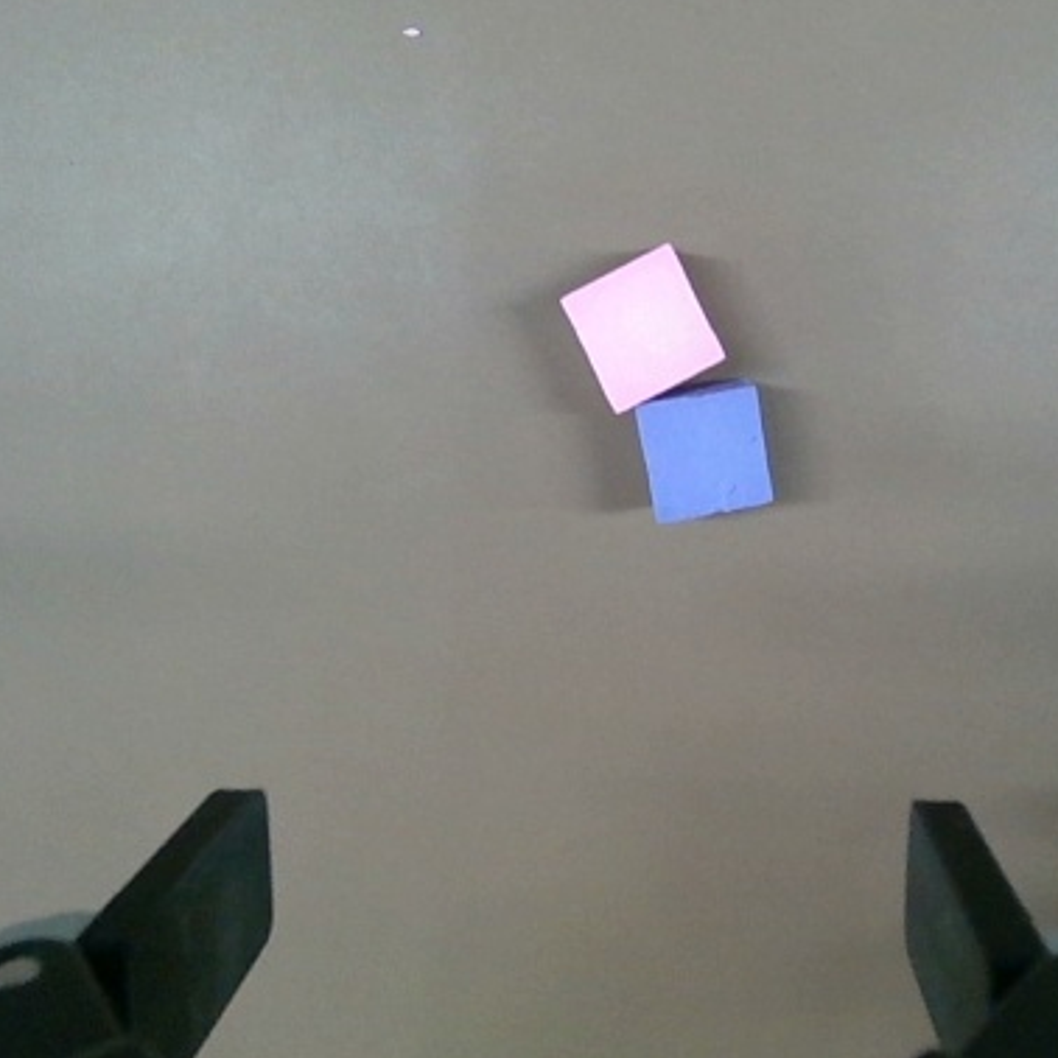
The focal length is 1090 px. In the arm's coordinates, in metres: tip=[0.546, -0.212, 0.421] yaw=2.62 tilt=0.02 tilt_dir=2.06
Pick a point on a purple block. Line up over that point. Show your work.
Purple block: at (701, 440)
Where the gripper would land: (629, 485)
Offset right in the picture ≈ 0.036 m
Offset up in the picture ≈ 0.029 m
Picture right, in the arm's axes = (cos(yaw), sin(yaw)) = (cos(2.62), sin(2.62)) = (-0.867, 0.498)
Picture up, in the arm's axes = (-sin(yaw), cos(yaw)) = (-0.498, -0.867)
Move = offset right × picture right + offset up × picture up = 0.036 × (-0.867, 0.498) + 0.029 × (-0.498, -0.867) = (-0.046, -0.007) m
New position = tip + move = (0.546, -0.212) + (-0.046, -0.007) = (0.500, -0.219) m
Length of the move = √((-0.046)² + (-0.007)²) = 0.047 m
Already lined up (within 0.02 m)? 0.047 ≥ 0.02, so no
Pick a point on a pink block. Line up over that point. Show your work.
Pink block: at (645, 334)
Where the gripper would land: (629, 485)
Offset right in the picture ≈ 0.010 m
Offset up in the picture ≈ 0.081 m
Picture right, in the arm's axes = (cos(yaw), sin(yaw)) = (cos(2.62), sin(2.62)) = (-0.867, 0.498)
Picture up, in the arm's axes = (-sin(yaw), cos(yaw)) = (-0.498, -0.867)
Move = offset right × picture right + offset up × picture up = 0.010 × (-0.867, 0.498) + 0.081 × (-0.498, -0.867) = (-0.049, -0.065) m
New position = tip + move = (0.546, -0.212) + (-0.049, -0.065) = (0.497, -0.277) m
Length of the move = √((-0.049)² + (-0.065)²) = 0.081 m
Already lined up (within 0.02 m)? 0.081 ≥ 0.02, so no
